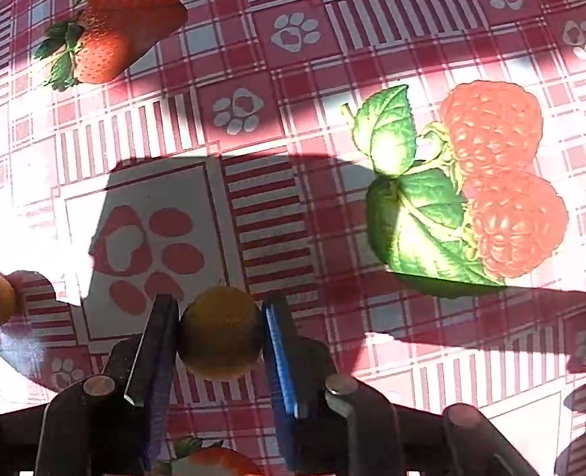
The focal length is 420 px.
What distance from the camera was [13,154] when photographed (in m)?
0.16

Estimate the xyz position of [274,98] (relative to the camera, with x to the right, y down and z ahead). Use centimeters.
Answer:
(-0.6, -5.2, 15.0)

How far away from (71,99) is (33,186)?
43 mm

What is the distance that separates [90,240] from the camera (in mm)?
155

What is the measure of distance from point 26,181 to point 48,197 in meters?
0.02

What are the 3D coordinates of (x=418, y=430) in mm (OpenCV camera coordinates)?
(25, 37, 71)

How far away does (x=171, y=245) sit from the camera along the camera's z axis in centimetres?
15.2

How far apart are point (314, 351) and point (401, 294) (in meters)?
0.06

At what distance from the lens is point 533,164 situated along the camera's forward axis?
5.55 inches

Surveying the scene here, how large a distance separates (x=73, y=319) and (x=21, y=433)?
0.11m

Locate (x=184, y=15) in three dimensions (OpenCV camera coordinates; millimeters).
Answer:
(-43, -94, 153)

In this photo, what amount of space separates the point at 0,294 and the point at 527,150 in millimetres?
222

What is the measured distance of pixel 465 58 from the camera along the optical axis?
0.14 m

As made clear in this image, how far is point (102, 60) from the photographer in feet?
0.51

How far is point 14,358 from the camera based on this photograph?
0.16 meters

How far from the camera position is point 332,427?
0.07 meters

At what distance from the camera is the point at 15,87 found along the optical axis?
0.16 metres

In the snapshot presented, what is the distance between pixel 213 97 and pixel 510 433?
0.18m
